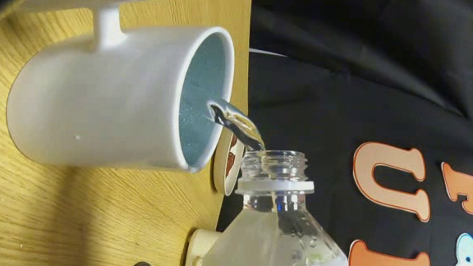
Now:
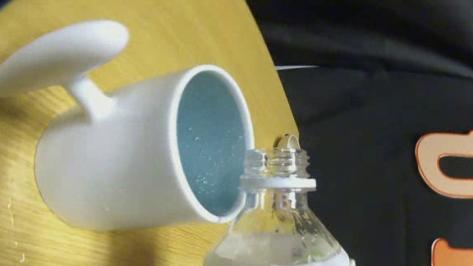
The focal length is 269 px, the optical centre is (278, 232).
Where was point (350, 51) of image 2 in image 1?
[324, 50]
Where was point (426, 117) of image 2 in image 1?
[374, 127]
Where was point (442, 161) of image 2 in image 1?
[376, 169]
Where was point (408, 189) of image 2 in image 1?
[338, 188]
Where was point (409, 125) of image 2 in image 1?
[355, 130]
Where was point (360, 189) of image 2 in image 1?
hidden
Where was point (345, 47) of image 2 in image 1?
[321, 45]
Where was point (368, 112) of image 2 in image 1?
[319, 109]
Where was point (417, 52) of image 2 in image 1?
[389, 66]
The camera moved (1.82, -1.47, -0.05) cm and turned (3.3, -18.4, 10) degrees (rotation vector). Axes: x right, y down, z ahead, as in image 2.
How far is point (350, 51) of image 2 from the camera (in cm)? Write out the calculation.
Same point in image 1: (324, 50)
Lens distortion: too large to triangulate
Estimated depth: about 70.8 cm
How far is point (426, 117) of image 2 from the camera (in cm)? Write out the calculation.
Same point in image 1: (374, 127)
Lens distortion: too large to triangulate
Estimated depth: about 70.7 cm
